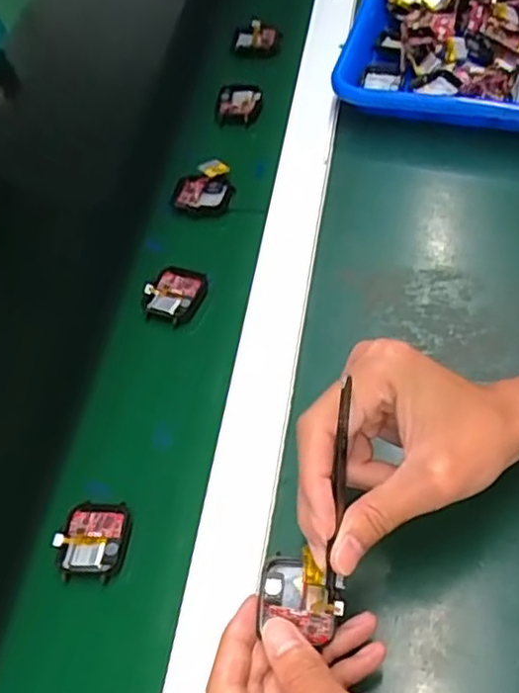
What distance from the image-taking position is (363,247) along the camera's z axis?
0.51 metres

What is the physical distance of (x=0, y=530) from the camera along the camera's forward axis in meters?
1.53

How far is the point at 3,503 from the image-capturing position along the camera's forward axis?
155.3 centimetres

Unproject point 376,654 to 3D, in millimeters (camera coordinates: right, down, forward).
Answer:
(54, 145, 288)

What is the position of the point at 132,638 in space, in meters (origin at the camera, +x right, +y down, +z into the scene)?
(-0.069, 0.162, 0.360)

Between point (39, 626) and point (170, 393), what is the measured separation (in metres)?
0.16

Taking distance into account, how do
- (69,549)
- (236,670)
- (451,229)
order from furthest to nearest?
1. (451,229)
2. (69,549)
3. (236,670)

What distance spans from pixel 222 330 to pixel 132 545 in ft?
0.53

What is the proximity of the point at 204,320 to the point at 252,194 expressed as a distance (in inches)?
5.11

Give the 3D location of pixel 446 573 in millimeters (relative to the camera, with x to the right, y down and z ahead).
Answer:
(104, 127, 344)

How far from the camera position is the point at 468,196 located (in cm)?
53.4

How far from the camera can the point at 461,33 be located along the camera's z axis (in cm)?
61.7

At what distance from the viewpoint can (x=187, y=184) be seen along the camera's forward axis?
57.3 centimetres

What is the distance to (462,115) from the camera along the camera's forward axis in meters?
0.55

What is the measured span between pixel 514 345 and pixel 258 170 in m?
0.27

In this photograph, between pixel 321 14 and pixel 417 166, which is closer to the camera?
pixel 417 166

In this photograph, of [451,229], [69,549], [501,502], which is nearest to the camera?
[501,502]

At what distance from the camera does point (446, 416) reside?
0.966ft

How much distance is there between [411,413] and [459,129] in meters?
0.35

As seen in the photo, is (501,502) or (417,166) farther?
(417,166)

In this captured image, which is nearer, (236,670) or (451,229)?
(236,670)

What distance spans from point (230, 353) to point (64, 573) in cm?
17.6

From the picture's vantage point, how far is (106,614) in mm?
372
